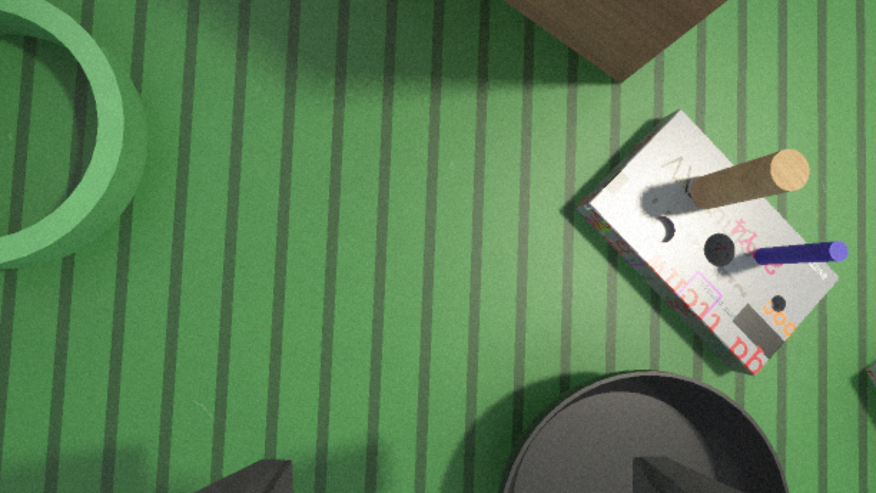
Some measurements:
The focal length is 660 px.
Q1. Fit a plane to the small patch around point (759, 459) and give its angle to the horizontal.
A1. 80 degrees

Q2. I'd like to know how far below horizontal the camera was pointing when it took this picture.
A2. 83 degrees

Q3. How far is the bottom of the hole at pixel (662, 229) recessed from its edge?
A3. 0.2in

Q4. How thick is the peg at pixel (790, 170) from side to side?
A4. 0.5in

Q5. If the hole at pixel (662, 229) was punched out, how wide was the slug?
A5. 0.4in

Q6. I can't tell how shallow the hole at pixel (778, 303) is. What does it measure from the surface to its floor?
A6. 0.2in

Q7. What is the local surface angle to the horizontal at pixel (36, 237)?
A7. 0 degrees

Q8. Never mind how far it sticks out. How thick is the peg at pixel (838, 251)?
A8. 0.3in

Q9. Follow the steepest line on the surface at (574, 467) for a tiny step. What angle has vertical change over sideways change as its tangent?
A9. 0 degrees

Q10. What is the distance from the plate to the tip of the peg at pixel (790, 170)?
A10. 2.0in

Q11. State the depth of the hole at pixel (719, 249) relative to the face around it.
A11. 0.6in

